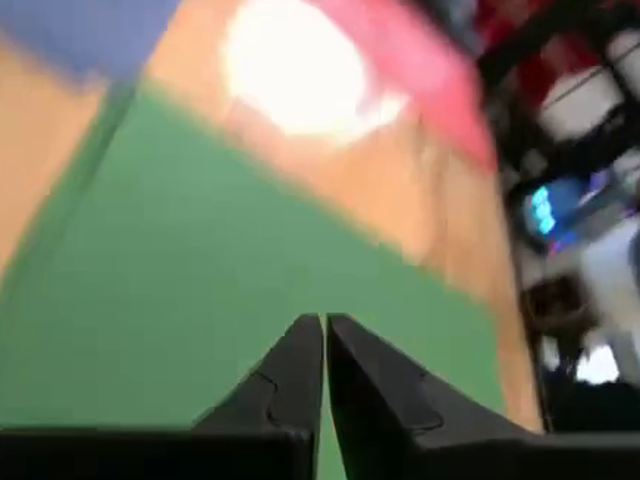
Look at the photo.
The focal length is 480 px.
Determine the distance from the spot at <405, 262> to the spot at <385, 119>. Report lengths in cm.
~17.3 cm
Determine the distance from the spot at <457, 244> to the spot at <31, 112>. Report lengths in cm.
~35.5 cm
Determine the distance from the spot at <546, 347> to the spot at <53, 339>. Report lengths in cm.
~38.5 cm
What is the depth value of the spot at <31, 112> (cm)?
The camera is 19.4 cm from the spot at <31, 112>.
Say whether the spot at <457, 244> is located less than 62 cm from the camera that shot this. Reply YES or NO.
YES
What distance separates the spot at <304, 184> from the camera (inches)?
Somewhere near 12.5 in.
